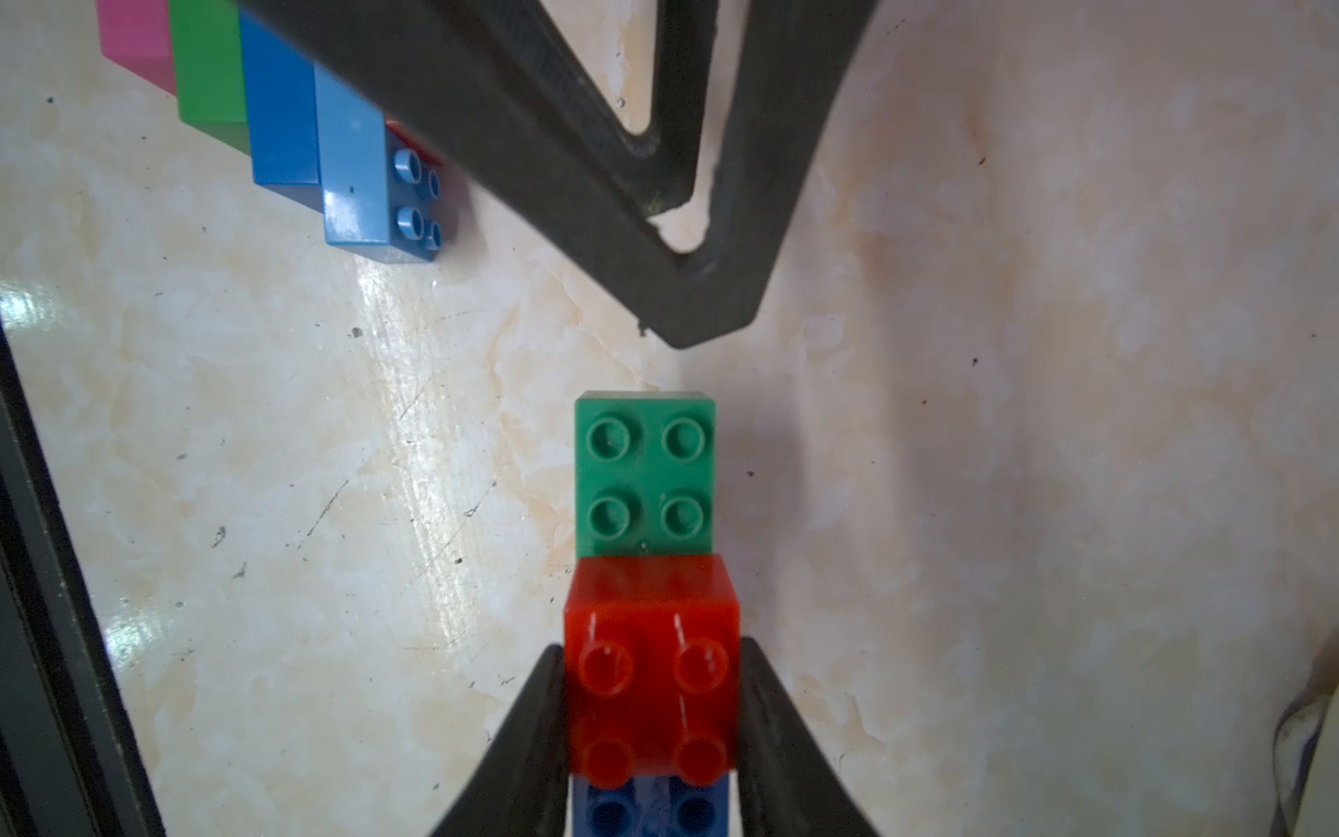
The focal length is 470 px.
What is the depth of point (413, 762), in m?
0.188
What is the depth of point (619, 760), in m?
0.085
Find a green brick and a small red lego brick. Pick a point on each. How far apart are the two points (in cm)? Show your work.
Green brick: pixel (644, 434), depth ≈ 10.5 cm
Small red lego brick: pixel (653, 608), depth ≈ 8.5 cm
Gap in the image plane ≈ 2.9 cm
Depth gap = 10.5 − 8.5 = 2.0 cm
Distance = √(gap in the image plane² + depth gap²) = √(2.9² + 2.0²) = 3.5 cm
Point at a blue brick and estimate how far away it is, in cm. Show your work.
Location: (276, 68)
Edges: (248, 113), (315, 109)
Size in pixels = √((315 − 248)² + (113 − 109)²) = 67 px
Actual size ≈ 1.9 cm
Depth = focal length × actual size / size in pixels = 470 × 1.9 / 67 = 13.3 cm
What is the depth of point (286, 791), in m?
0.184
